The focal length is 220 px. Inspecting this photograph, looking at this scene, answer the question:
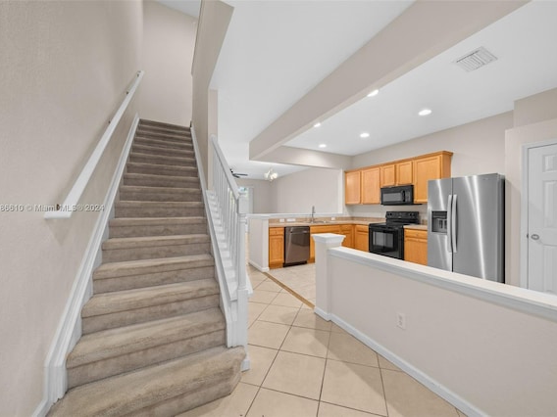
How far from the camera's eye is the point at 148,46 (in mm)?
5071

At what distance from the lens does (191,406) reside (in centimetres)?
136

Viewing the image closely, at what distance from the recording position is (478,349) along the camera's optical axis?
1.19 m

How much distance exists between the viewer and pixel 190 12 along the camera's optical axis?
5286 mm

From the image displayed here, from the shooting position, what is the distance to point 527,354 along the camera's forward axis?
1007 mm

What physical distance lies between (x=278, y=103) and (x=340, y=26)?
4.35 ft

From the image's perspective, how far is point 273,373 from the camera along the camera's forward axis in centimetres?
162

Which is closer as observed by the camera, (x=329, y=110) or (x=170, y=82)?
(x=329, y=110)

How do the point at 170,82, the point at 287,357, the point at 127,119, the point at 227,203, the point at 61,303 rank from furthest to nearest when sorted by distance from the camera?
1. the point at 170,82
2. the point at 127,119
3. the point at 227,203
4. the point at 287,357
5. the point at 61,303

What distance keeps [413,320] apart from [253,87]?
2.71m

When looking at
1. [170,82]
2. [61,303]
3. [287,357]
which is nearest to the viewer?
[61,303]

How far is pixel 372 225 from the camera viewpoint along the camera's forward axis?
177 inches

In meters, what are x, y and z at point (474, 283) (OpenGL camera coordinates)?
(1.15, -0.44, -1.22)

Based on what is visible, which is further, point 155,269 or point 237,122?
point 237,122

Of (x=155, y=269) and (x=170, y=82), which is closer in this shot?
(x=155, y=269)

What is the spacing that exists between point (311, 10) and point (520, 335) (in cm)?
228

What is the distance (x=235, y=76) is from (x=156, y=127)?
2.54 metres

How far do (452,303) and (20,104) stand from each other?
248cm

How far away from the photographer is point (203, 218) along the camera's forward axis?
2.56m

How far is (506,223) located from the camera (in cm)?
254

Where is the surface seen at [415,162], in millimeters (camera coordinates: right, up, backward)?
(2574, 850, -3980)

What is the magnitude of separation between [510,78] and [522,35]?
78 centimetres

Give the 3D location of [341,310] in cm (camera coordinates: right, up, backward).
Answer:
(65, -103, -220)
